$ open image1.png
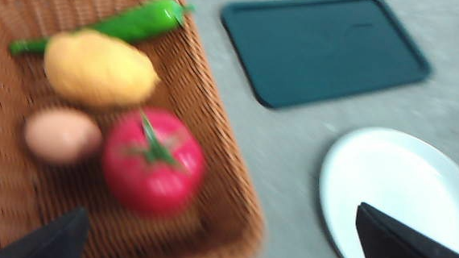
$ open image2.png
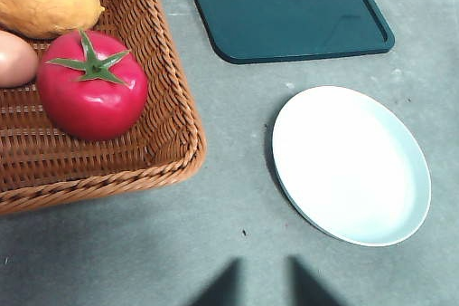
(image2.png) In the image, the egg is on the left.
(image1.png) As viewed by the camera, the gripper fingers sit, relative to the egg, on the right.
